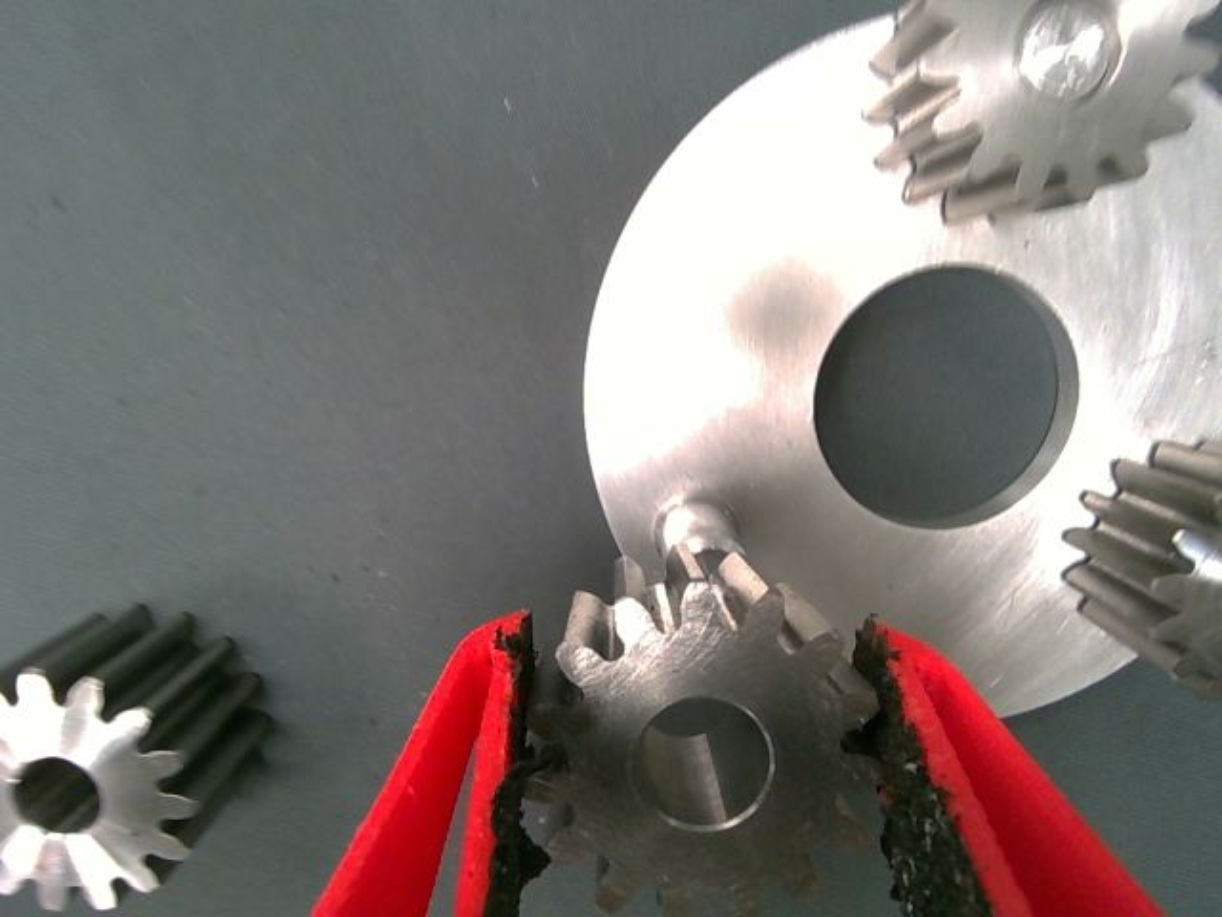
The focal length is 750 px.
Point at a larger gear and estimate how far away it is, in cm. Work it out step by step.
Pixel: (707, 778)
Edge pixels: (550, 717), (841, 750)
Span in the image = √((841 − 550)² + (750 − 717)²) = 293 px
True span ≈ 3.2 cm
Depth = focal length × true span / span in the image = 750 × 3.2 / 293 = 8.2 cm
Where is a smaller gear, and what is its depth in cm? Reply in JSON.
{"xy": [1148, 577], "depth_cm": 13.0}
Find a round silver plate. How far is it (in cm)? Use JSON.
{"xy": [770, 228], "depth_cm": 13.4}
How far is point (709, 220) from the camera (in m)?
0.13
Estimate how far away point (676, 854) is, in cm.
8.3
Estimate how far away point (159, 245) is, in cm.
14.0
